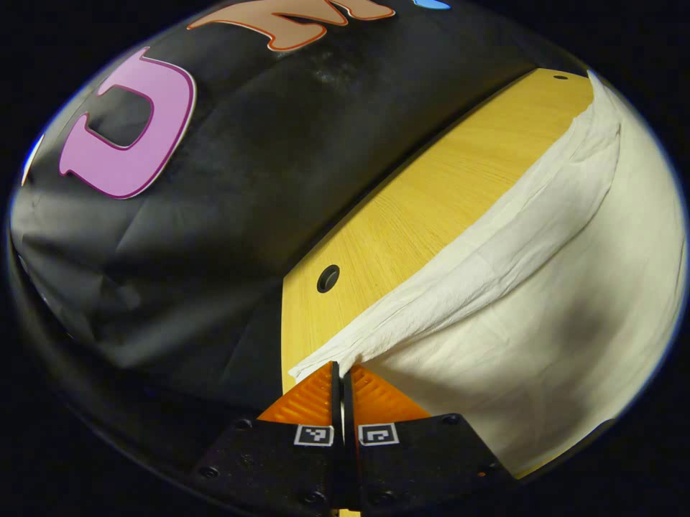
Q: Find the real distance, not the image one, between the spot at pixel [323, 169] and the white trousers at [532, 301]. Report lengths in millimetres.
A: 364 mm
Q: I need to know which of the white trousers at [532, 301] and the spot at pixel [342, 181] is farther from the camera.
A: the spot at pixel [342, 181]
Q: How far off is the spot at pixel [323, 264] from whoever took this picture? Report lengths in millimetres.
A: 421 mm
